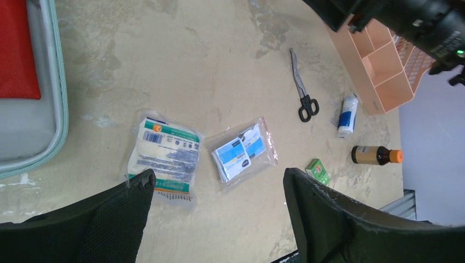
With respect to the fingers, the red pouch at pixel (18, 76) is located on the left.
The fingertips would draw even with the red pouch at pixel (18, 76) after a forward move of 10.1 centimetres.
